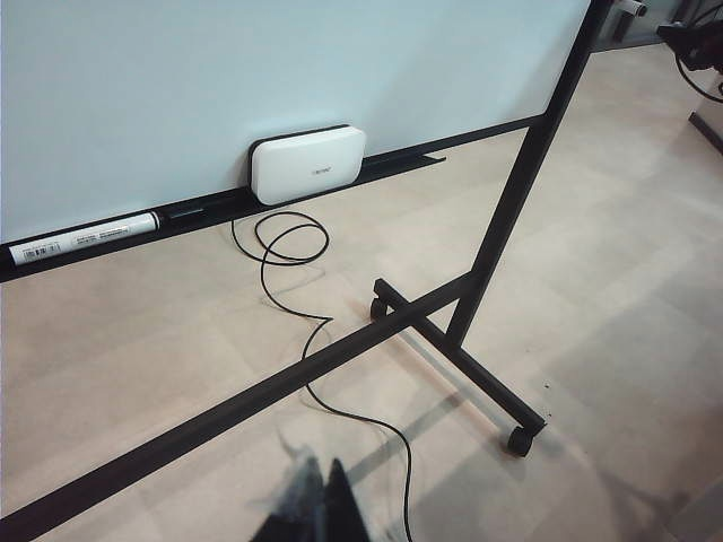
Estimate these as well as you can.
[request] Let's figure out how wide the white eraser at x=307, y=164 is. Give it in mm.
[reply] 62 millimetres
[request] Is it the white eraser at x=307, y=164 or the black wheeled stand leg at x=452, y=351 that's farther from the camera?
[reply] The black wheeled stand leg
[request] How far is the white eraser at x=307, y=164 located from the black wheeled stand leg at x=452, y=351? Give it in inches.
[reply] 31.3 inches
